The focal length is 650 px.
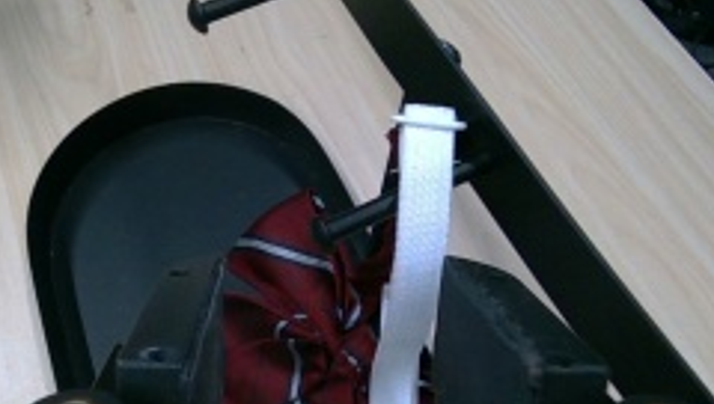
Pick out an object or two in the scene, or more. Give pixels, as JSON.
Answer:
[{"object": "dark red striped bow tie", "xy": [307, 349]}]

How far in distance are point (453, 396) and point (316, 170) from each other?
25.6 cm

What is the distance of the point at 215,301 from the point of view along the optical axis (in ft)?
0.292

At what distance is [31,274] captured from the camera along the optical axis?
31.0 centimetres

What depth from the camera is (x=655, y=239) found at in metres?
0.366

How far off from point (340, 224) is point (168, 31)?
1.041 feet

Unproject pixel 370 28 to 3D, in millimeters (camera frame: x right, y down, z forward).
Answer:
(3, -44, 172)

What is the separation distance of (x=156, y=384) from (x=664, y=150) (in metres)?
0.388

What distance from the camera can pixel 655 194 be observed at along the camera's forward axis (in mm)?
381

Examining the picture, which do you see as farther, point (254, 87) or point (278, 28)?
point (278, 28)

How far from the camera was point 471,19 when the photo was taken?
43.7cm

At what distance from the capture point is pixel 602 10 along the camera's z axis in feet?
1.493

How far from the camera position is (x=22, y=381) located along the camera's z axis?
0.282 meters

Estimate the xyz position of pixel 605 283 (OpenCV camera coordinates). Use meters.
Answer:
(0.045, 0.015, 0.126)

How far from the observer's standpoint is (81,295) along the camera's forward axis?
1.004ft

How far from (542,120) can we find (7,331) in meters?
0.317

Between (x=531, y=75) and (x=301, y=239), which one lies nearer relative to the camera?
(x=301, y=239)

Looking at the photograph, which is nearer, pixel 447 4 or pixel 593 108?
pixel 593 108
